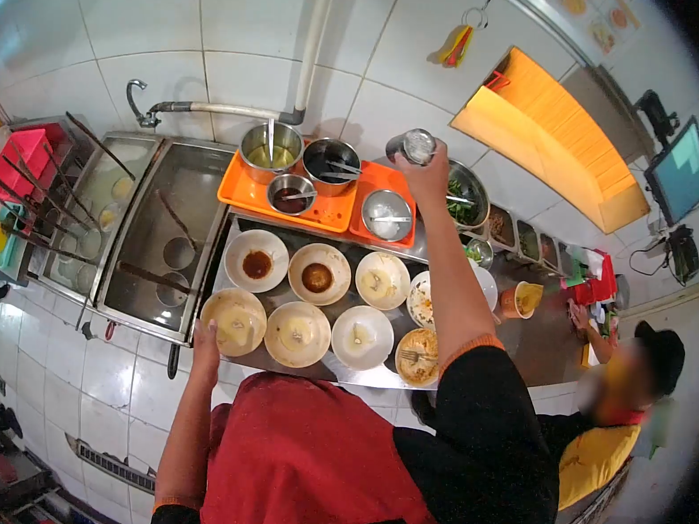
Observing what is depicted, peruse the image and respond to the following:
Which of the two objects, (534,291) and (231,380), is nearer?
(534,291)

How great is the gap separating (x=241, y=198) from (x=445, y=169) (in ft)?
1.59

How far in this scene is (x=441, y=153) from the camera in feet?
1.51

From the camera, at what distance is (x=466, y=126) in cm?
64.8

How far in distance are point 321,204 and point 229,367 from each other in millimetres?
1077

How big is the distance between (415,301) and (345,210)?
334 mm

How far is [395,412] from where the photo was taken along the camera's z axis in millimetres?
1524

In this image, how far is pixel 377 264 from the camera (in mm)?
768

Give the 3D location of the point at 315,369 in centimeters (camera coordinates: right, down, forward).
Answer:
(-8.4, 27.7, 66.4)

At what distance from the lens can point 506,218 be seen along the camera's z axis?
37.18 inches

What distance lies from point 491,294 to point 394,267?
14.57 inches

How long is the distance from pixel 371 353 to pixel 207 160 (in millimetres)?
929

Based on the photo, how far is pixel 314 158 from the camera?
29.15 inches

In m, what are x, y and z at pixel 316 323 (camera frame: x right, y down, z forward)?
(-0.083, 0.155, 0.674)

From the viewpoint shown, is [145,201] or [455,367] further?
[145,201]

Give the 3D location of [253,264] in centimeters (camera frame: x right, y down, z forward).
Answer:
(-24.5, 0.6, 67.2)

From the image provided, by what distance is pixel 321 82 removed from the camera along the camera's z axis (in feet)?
1.84

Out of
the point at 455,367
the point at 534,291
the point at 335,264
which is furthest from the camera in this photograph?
the point at 534,291

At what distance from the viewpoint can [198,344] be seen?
1.504ft

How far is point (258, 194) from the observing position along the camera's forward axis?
26.52 inches

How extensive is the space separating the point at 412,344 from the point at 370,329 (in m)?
0.14

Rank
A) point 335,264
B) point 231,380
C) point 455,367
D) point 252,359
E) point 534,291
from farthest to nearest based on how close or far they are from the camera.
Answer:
1. point 231,380
2. point 534,291
3. point 335,264
4. point 252,359
5. point 455,367

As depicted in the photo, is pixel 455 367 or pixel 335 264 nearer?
pixel 455 367
